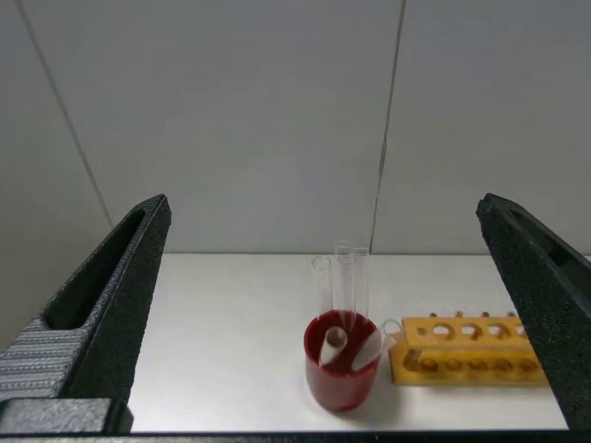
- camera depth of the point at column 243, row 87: 47 cm
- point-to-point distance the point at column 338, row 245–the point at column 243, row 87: 28 cm
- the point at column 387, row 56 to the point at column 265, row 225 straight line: 30 cm
